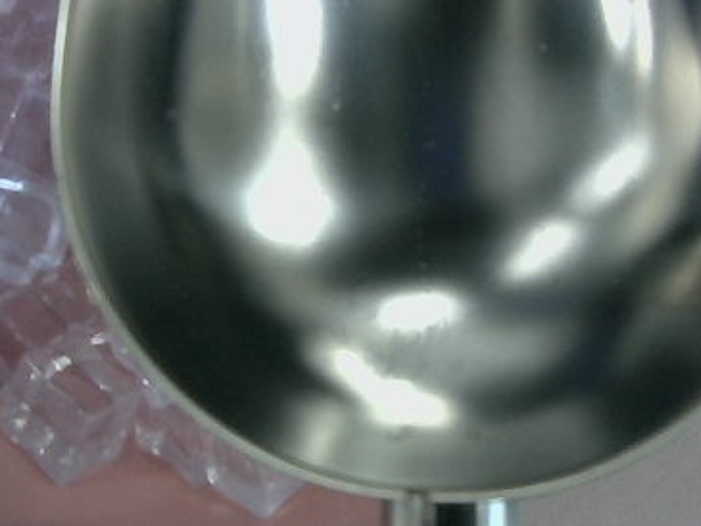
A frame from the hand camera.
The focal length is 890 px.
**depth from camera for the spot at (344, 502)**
The depth is 7.7 inches.

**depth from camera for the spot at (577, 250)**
The depth is 5.0 inches.

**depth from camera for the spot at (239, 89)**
The depth is 4.9 inches.

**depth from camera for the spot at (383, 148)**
The depth is 5.0 inches.

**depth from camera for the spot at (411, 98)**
The depth is 5.0 inches.

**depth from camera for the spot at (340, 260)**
The depth is 5.0 inches.

